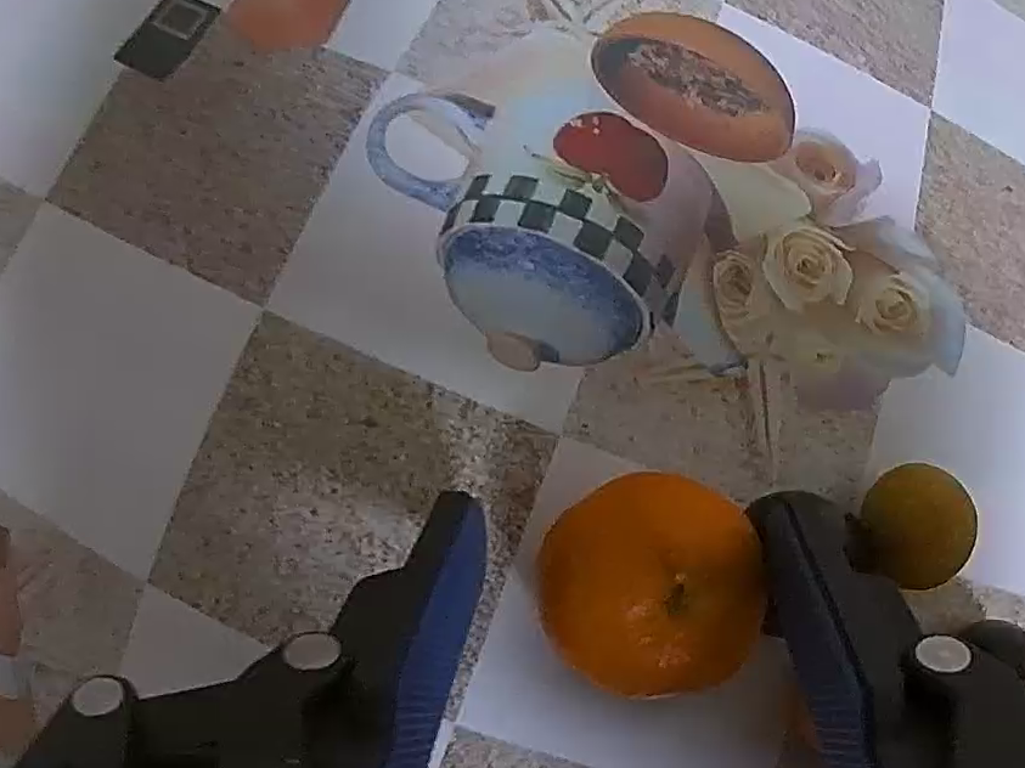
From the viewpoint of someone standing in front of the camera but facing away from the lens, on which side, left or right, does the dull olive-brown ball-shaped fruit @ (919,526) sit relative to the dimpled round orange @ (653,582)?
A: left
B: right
B

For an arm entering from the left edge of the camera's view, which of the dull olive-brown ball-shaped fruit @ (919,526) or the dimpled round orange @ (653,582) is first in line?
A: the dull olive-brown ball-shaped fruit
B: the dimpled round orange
B

